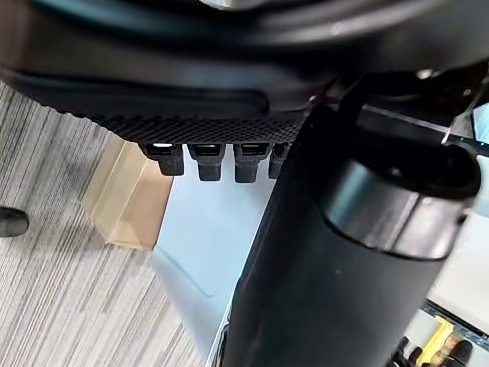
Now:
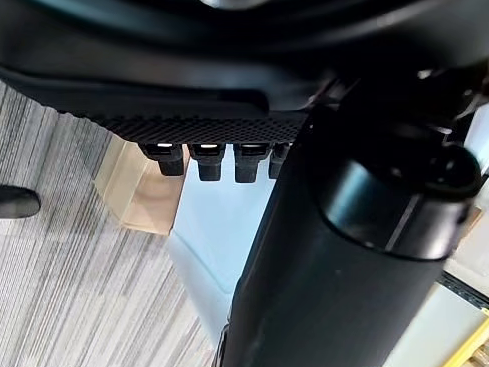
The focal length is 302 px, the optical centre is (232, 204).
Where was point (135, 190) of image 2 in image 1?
[125, 206]
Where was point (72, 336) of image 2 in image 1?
[51, 355]
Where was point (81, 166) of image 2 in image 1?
[68, 188]
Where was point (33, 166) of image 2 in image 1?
[24, 188]
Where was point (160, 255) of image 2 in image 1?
[140, 272]
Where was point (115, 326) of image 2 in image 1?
[94, 344]
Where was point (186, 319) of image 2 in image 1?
[163, 336]
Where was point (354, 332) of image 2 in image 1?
on the gripper
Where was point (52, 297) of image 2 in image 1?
[33, 315]
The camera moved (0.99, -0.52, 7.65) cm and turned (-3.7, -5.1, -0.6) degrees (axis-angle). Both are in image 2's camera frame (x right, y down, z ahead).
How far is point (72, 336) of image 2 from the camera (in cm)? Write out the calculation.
Match in image 1: (51, 355)
Lens distortion: small
Corrected for the turn = (51, 355) rotated by (3.7, 5.1, 0.6) degrees = (89, 323)
Disparity in x = 89 − 72 = 17 px
Pixels from centre = 89 − 232 = -143 px
Depth = (focal length × move right − pixels from centre × move ahead) ÷ disparity = (302 × 0.99 − (-143) × 7.65) ÷ 17 = (298.98 − (-1093.95)) ÷ 17 = 1392.93 ÷ 17 = 81.9 cm
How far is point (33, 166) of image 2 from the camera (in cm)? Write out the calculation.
Match in image 1: (24, 188)
Lens distortion: small
Corrected for the turn = (24, 188) rotated by (3.7, 5.1, 0.6) degrees = (61, 168)
Disparity in x = 61 − 33 = 28 px
Pixels from centre = 61 − 232 = -171 px
Depth = (focal length × move right − pixels from centre × move ahead) ÷ disparity = (302 × 0.99 − (-171) × 7.65) ÷ 28 = (298.98 − (-1308.15)) ÷ 28 = 1607.13 ÷ 28 = 57.4 cm
